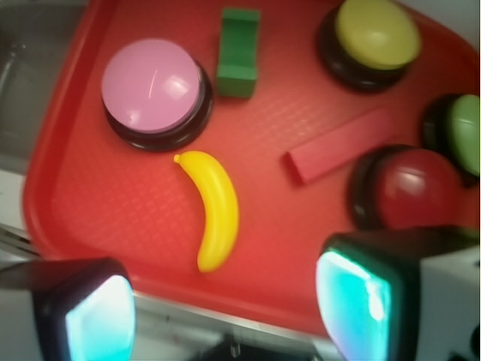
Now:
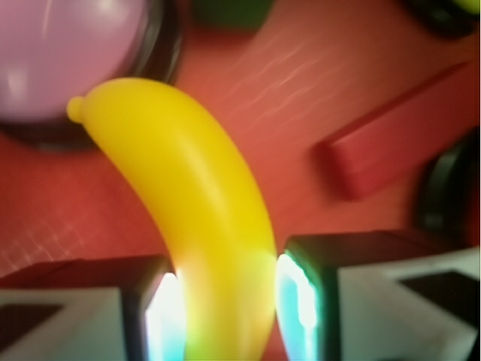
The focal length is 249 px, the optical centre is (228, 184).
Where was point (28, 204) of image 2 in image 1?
[130, 178]
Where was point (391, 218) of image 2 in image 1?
[332, 199]
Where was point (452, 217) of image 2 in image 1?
[366, 196]
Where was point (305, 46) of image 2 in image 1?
[276, 104]
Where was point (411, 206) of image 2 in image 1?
[346, 193]
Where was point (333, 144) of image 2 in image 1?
[287, 152]
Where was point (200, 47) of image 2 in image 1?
[222, 105]
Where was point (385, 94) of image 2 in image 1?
[324, 128]
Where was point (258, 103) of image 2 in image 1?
[250, 132]
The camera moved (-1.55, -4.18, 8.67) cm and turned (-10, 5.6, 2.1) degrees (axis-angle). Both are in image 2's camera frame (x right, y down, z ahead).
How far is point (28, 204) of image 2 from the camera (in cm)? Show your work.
Match in image 1: (130, 178)
Lens distortion: too large to triangulate
Estimated depth ≈ 9.3 cm
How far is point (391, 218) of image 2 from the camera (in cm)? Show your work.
Match in image 1: (332, 199)
Lens distortion: too large to triangulate
Estimated depth ≈ 11.6 cm
